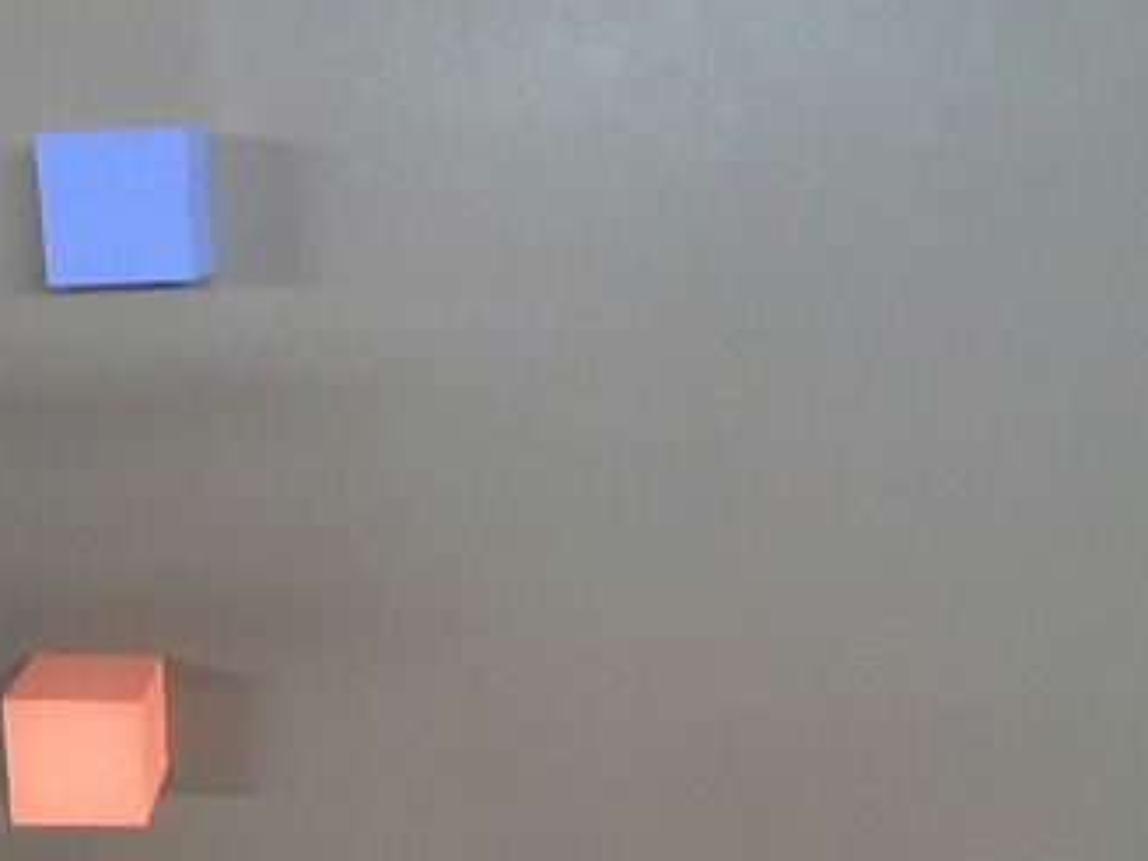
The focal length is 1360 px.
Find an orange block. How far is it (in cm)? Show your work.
Location: (85, 715)
Endpoints: (85, 656), (85, 824)
Size in the image = 824 - 656 = 168 px
Physical size ≈ 7.8 cm
Depth = focal length · physical size / size in the image = 1360 · 7.8 / 168 = 63.1 cm
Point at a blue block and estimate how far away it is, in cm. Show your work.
Location: (124, 194)
Endpoints: (45, 211), (209, 204)
Size in the image = √((209 - 45)² + (211 - 204)²) = 164 px
Physical size ≈ 6.5 cm
Depth = focal length · physical size / size in the image = 1360 · 6.5 / 164 = 53.9 cm
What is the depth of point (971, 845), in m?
0.666
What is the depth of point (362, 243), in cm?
59.7
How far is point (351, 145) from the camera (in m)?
0.586
